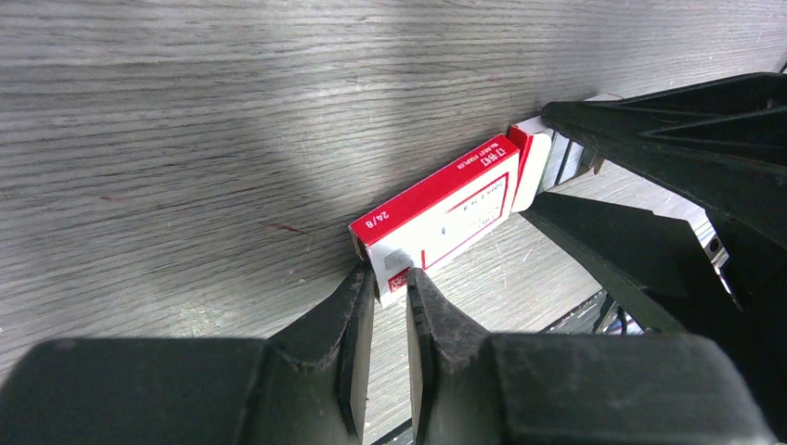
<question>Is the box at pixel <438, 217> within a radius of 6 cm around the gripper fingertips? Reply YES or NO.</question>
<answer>YES</answer>
